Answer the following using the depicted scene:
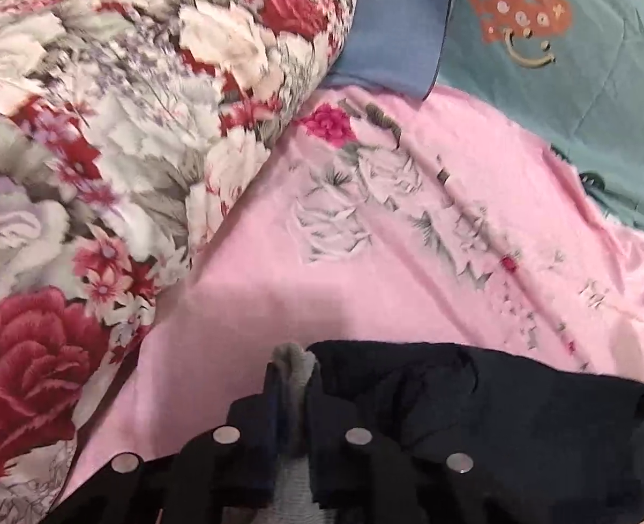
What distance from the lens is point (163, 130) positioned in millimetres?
122

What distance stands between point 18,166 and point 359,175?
233mm

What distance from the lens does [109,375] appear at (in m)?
0.11

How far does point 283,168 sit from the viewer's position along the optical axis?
0.25 m

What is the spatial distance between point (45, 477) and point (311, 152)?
279 millimetres

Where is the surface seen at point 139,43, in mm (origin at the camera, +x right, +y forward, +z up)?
(-85, 117, 110)

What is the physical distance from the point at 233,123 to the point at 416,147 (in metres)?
0.19

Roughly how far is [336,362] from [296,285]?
56 mm

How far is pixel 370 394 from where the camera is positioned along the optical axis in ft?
0.45

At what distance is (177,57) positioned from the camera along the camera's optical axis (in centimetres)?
13.2

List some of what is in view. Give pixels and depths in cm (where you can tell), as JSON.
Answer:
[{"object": "grey waistband", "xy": [290, 484], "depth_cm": 10.7}, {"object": "blue pillow", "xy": [391, 17], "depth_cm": 31.2}, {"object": "teal patterned blanket", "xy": [584, 82]}, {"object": "big rolled floral quilt", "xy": [49, 189], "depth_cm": 8.0}]

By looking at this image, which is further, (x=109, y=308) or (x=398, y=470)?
(x=109, y=308)

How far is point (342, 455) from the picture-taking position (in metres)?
0.07

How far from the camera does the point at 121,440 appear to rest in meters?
0.12

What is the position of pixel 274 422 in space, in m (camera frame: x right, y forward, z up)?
(-0.012, 0.080, -0.043)

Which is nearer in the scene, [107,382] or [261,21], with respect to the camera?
[107,382]

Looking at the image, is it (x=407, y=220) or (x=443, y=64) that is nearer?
(x=407, y=220)

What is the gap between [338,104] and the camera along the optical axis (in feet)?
1.07
